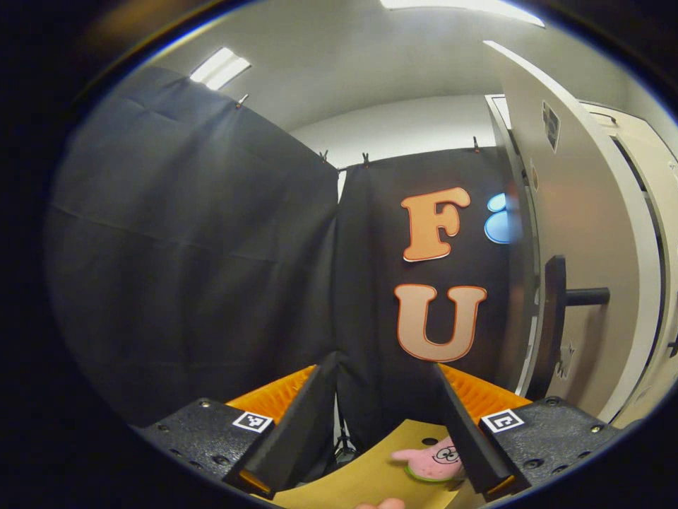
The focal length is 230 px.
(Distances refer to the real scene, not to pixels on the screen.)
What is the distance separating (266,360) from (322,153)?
36.28 inches

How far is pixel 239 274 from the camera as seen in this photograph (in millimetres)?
533

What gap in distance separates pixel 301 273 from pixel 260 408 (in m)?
0.613

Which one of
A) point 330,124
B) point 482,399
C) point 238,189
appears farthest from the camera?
point 330,124

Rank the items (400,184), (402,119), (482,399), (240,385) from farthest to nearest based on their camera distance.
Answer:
(402,119) > (400,184) > (240,385) > (482,399)

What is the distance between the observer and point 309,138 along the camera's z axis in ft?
7.360

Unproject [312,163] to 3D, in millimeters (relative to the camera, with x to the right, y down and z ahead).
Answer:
(-114, -394, 806)

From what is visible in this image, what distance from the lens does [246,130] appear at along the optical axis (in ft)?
1.818

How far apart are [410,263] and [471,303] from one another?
257 mm

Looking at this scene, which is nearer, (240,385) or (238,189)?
(240,385)

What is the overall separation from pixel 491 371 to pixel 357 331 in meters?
0.497

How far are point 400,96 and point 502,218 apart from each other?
6.405ft

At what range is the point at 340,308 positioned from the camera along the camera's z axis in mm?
732

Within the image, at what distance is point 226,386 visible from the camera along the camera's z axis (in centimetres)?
41.5

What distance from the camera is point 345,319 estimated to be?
72.2 centimetres

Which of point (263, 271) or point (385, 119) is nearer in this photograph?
point (263, 271)

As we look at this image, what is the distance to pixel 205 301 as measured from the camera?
1.465 feet

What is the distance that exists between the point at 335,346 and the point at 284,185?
0.611 meters

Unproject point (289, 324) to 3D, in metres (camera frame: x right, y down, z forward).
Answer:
(-0.151, 0.228, 0.619)

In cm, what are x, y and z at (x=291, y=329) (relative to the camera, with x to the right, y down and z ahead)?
(-14.7, 24.7, 62.2)

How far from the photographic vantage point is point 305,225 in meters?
0.730

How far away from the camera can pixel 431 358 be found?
0.652 meters

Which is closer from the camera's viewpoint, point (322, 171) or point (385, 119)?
point (322, 171)
